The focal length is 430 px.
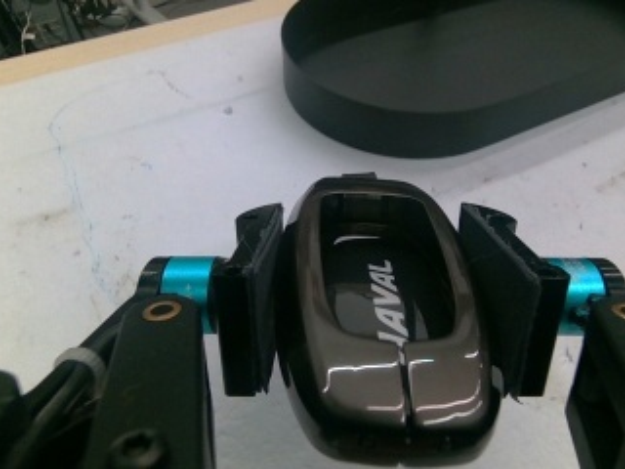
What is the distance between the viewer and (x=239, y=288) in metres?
0.075

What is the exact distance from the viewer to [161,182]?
21.9 centimetres

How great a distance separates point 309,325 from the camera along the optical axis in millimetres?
83

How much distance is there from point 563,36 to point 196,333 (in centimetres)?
36.0

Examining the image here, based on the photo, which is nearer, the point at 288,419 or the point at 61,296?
the point at 288,419

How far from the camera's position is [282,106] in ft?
0.844

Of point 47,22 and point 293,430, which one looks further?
point 47,22

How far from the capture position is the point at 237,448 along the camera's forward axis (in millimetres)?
142

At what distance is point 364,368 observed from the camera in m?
0.077

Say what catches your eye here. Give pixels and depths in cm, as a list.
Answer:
- glossy dark car key fob [383,323]: 8.9 cm
- black oval tray [495,73]: 27.8 cm

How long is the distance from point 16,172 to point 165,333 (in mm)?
212

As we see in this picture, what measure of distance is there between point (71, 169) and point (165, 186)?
2.10 inches

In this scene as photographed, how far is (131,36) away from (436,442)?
33.6 cm

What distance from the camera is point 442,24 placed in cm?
31.8

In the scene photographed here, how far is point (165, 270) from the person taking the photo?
0.082 meters

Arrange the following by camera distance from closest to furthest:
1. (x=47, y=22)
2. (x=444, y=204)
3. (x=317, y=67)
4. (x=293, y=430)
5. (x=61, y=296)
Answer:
(x=293, y=430)
(x=61, y=296)
(x=444, y=204)
(x=317, y=67)
(x=47, y=22)

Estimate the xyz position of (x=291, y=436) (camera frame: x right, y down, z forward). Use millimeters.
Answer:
(-7, 68, 143)

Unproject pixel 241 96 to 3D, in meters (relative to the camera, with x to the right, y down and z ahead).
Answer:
(-0.044, -0.085, 0.264)
